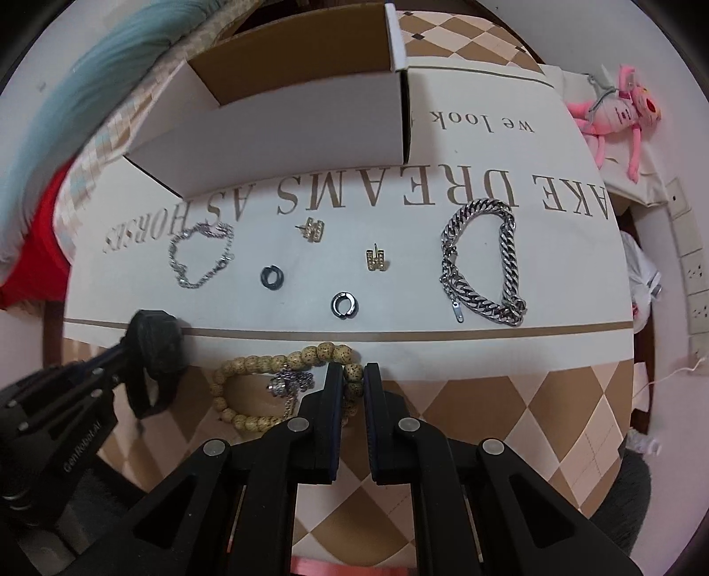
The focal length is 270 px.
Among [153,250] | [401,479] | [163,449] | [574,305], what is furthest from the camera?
[153,250]

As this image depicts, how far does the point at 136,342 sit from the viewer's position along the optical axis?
11.9 centimetres

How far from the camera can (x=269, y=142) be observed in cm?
13.2

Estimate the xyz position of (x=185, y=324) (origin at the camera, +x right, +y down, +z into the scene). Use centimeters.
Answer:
(-11.3, 1.5, 15.9)

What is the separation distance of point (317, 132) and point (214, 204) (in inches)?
3.77

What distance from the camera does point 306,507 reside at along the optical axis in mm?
126

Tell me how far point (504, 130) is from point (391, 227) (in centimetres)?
12.0

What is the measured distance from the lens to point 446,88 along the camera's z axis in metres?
0.160

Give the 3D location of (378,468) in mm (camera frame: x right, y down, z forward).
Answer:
(7, 45, 63)

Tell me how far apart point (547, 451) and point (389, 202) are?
6.84 inches

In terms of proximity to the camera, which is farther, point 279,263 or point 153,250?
point 153,250

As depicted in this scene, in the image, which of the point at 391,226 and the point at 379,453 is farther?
the point at 391,226

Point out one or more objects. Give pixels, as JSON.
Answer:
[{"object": "thick silver chain bracelet", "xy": [488, 266]}, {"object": "pink plush toy", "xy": [621, 120]}, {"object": "wooden bead bracelet", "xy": [270, 368]}]

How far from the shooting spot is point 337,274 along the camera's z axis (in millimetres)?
147

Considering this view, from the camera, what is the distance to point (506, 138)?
5.69 inches

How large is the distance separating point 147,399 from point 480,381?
7.46 inches

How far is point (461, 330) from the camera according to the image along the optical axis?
0.430ft

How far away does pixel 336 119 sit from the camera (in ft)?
0.380
